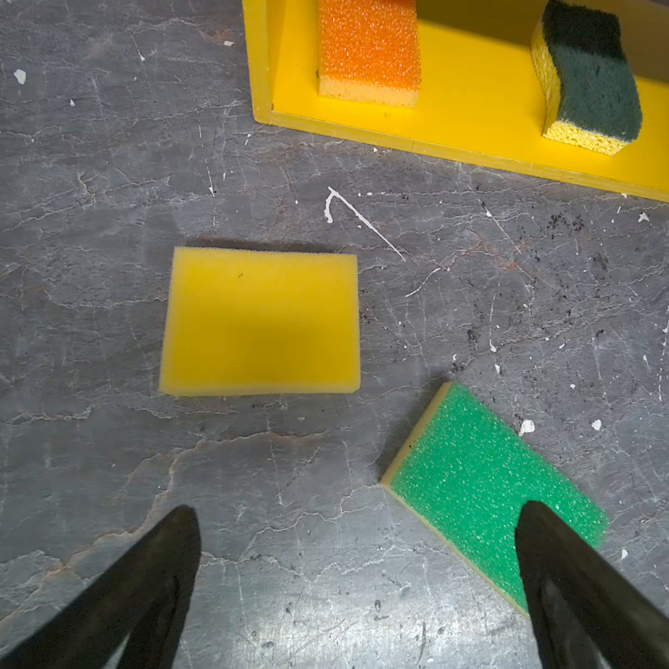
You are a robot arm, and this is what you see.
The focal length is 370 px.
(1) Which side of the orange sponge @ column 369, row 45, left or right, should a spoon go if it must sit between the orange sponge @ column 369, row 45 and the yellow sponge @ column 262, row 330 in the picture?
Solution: left
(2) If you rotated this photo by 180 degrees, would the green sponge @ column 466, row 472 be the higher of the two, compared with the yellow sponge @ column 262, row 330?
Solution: yes
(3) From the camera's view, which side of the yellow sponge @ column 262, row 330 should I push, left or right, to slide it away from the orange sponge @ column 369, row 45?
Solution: right
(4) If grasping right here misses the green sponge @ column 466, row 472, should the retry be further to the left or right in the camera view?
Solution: right
